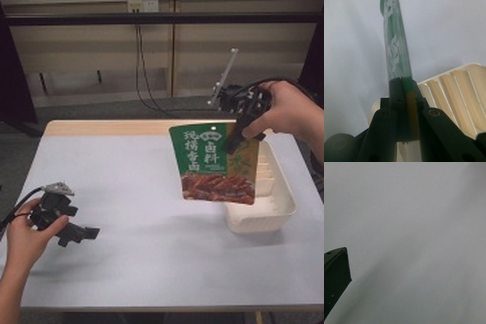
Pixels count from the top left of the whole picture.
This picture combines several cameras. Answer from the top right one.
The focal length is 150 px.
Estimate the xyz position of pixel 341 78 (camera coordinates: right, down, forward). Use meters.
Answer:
(-0.145, -0.005, 0.320)

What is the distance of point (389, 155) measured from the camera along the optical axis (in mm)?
49

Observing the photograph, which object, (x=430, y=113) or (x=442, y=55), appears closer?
(x=430, y=113)

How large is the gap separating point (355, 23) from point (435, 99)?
0.240 m

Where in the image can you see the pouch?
(396, 50)

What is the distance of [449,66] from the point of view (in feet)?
1.081

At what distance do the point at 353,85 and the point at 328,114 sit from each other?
0.307 feet

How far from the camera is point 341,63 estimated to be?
0.318 m

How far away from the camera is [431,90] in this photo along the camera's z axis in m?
0.316

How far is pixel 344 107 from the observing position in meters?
0.325

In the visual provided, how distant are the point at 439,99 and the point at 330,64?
0.253 m

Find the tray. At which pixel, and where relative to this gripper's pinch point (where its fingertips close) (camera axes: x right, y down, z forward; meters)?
[482, 101], offset (0.164, 0.037, 0.212)

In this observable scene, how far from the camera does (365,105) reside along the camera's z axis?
327 millimetres

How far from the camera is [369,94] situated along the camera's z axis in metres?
0.326

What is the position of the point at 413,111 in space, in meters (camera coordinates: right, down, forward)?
(0.005, 0.017, 0.084)

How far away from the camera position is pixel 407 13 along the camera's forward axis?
316 mm

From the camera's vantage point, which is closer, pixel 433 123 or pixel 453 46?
pixel 433 123

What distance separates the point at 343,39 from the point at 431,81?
8.43 inches
